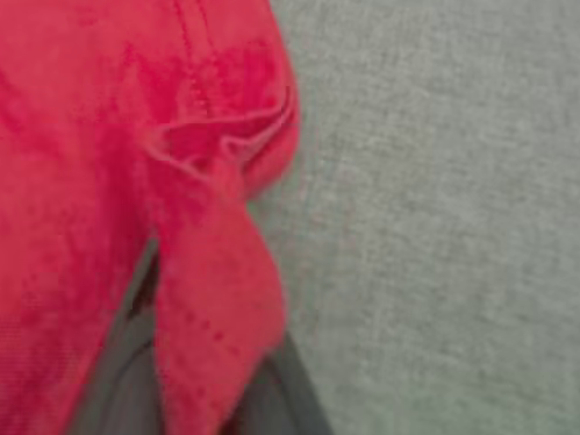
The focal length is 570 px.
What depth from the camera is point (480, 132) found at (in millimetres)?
120

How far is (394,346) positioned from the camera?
0.101 meters

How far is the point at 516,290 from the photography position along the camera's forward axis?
11.0 cm

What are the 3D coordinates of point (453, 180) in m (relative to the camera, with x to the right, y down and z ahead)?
(0.031, -0.007, 0.114)

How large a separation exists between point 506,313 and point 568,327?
1.2cm

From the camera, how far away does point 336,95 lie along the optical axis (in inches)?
4.66

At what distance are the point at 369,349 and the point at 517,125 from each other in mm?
57

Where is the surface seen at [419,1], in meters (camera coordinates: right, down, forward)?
(0.030, -0.051, 0.139)

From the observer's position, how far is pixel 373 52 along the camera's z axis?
0.415 feet

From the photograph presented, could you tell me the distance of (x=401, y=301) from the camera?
0.105 m

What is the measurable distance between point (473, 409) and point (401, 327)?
0.017 metres

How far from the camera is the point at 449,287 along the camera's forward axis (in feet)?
0.354

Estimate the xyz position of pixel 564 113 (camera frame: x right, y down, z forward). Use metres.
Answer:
(0.056, -0.022, 0.126)

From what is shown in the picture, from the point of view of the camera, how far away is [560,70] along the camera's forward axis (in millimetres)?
133

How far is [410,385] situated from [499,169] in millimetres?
46

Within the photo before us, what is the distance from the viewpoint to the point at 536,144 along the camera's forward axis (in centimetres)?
12.1
